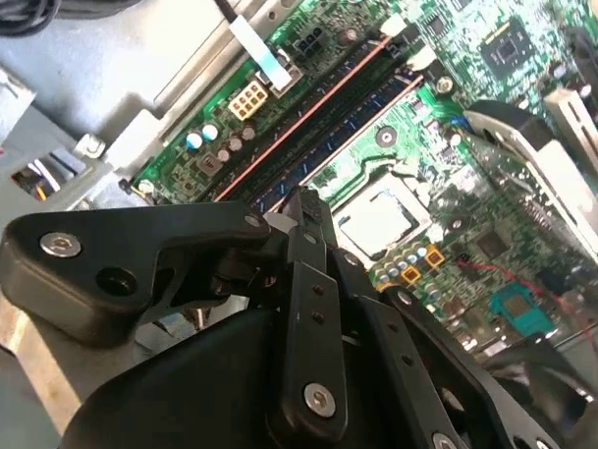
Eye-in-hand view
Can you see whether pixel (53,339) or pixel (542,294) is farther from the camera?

pixel (542,294)

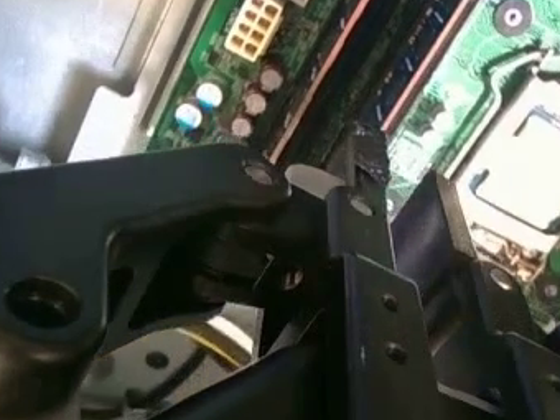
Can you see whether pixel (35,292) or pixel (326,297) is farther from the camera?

pixel (326,297)

